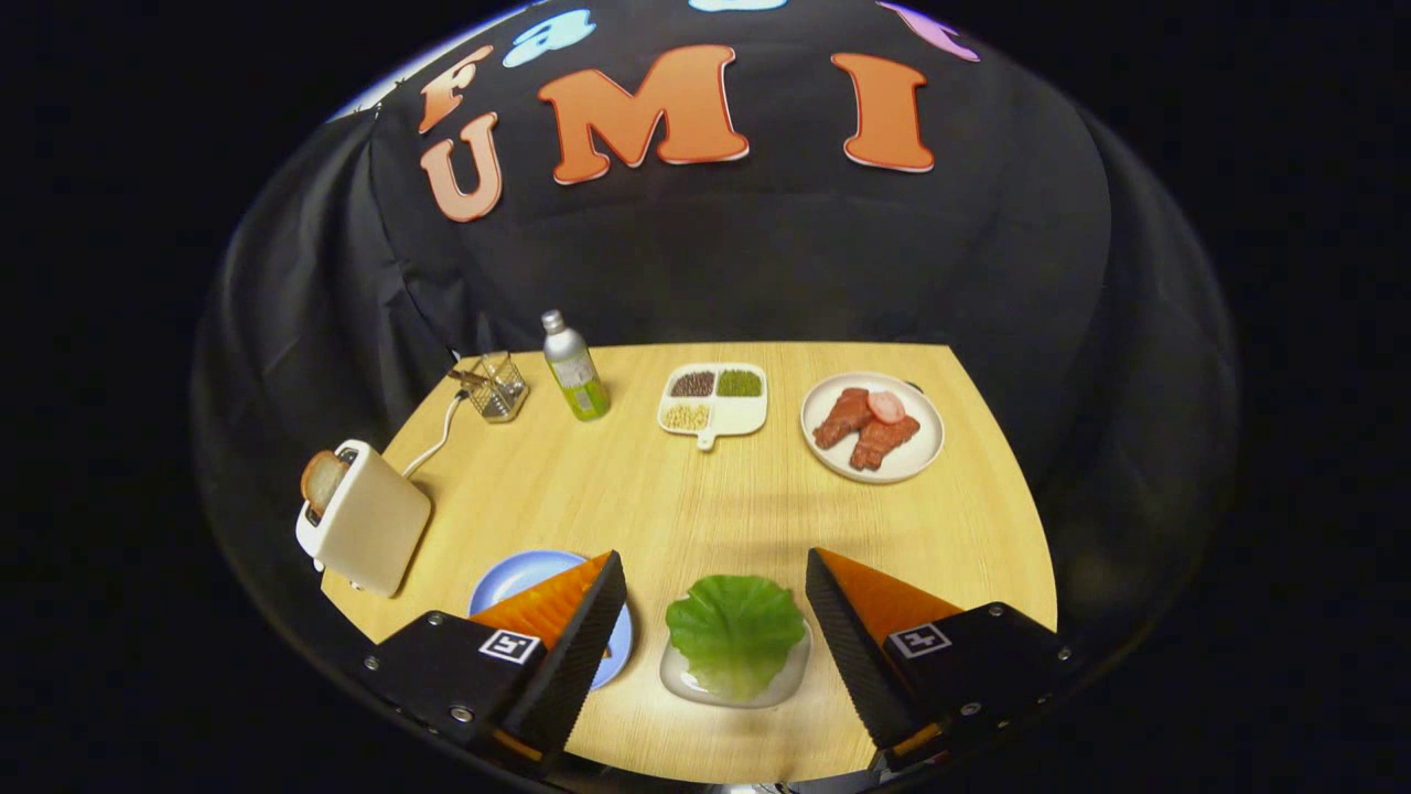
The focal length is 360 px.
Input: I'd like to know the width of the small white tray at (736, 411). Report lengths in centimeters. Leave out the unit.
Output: 16
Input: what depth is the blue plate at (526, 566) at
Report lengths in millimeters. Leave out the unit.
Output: 334
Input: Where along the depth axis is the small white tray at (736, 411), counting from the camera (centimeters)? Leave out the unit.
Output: 51
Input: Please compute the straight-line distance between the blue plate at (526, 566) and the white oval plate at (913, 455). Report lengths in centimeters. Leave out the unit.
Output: 49
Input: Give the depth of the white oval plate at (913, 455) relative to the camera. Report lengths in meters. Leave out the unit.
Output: 0.41
